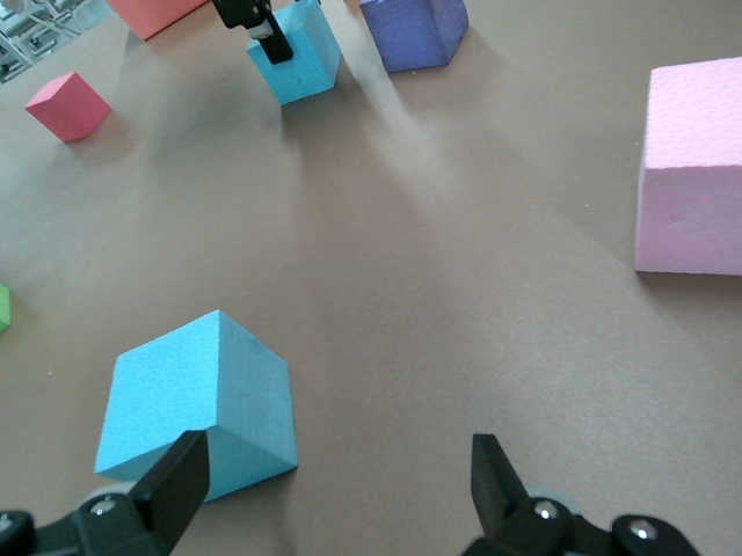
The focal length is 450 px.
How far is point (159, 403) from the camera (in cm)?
19.1
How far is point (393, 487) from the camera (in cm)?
19.6
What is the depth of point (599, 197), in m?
0.240
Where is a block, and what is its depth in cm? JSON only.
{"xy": [206, 377], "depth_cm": 18.9}
